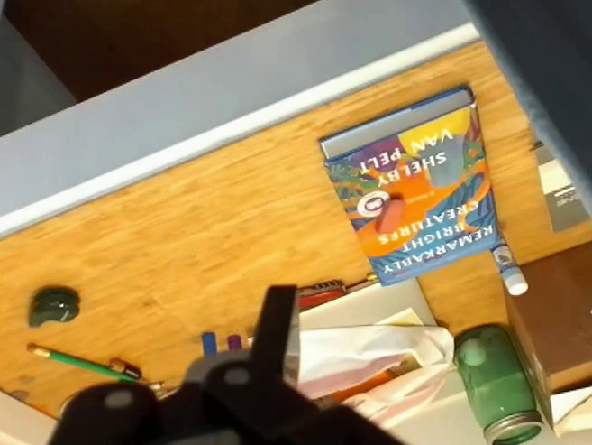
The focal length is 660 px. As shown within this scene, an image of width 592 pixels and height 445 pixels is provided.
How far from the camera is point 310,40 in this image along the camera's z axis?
65.0 cm

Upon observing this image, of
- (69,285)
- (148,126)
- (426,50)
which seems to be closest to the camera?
(426,50)

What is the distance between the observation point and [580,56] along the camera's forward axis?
9.07 inches

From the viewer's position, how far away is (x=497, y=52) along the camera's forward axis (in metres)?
0.256

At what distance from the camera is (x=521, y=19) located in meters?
0.255

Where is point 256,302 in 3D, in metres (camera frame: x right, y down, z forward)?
(-0.050, 0.104, 0.857)

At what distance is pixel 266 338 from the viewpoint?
131 millimetres

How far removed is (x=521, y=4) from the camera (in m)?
0.257

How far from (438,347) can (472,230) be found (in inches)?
10.65

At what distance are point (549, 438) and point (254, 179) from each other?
1.849ft

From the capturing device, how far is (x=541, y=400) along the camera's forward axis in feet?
2.793

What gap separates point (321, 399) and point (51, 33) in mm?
828

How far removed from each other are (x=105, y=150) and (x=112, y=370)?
362mm

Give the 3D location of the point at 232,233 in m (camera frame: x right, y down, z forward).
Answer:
(-0.071, 0.012, 0.753)

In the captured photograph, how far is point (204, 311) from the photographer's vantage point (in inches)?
33.56

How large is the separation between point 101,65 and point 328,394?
0.776m

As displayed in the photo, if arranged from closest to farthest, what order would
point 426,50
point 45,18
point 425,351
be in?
point 426,50 < point 425,351 < point 45,18

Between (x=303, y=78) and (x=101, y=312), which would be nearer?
(x=303, y=78)

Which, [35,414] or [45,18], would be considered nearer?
[35,414]

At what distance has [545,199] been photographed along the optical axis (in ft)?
2.483

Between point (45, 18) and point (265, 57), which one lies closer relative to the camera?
point (265, 57)

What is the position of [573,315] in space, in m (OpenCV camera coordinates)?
(0.342, 0.115, 0.788)

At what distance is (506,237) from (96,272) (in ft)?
1.595
